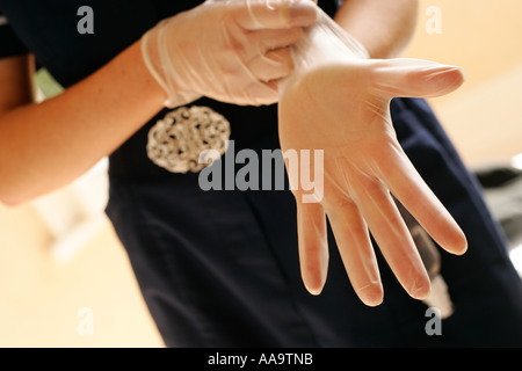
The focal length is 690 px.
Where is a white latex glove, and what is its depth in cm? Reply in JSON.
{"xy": [361, 161], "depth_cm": 48.4}
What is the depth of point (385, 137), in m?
0.479
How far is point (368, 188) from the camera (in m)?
0.482
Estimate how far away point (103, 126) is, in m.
0.599
